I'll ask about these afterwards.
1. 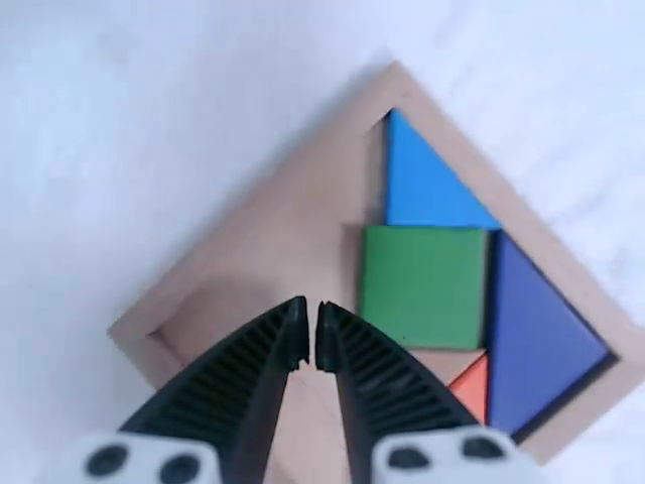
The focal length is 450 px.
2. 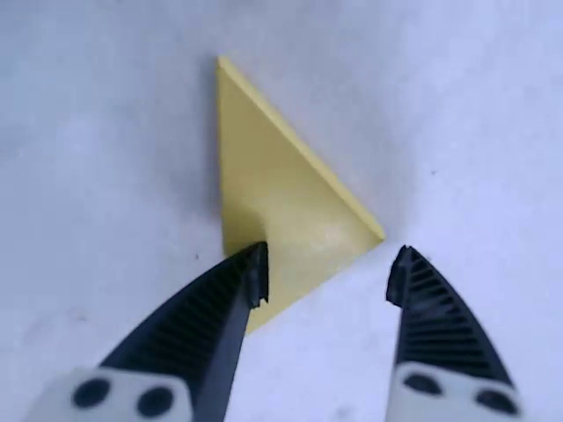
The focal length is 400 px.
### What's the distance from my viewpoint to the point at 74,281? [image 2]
Approximately 138 millimeters.

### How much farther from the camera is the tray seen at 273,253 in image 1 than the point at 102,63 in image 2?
36 millimeters.

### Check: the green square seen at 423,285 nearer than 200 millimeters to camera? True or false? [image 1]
True.

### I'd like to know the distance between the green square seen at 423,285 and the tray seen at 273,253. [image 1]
Approximately 46 millimeters.

